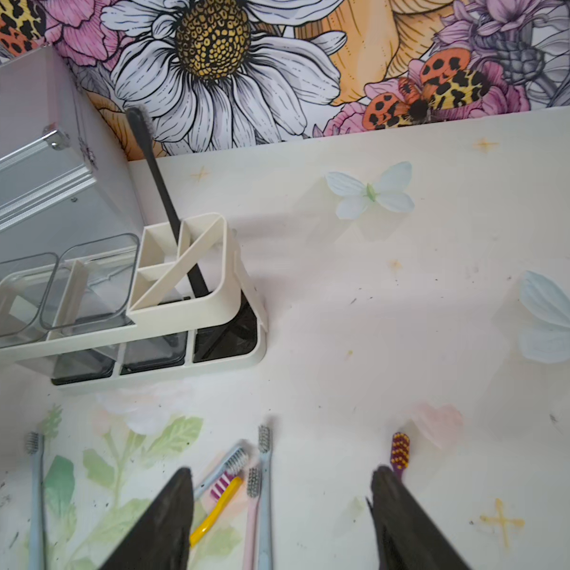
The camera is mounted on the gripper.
How far left or right of the fingertips is the holder near (189, 308)? [cm] Format: JSON Positive means right. Answer: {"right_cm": -6.5}
How far left or right of the fingertips is the purple toothbrush near (400, 446)? [cm] Format: JSON Use signs: + is right. Answer: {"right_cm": 8.8}
What's the forward offset of the purple toothbrush near (400, 446) from the fingertips along the tool axis? [cm] Format: JSON Answer: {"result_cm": 10.7}
distance from camera to the holder near (189, 308)? [cm] Format: JSON Answer: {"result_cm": 22.1}
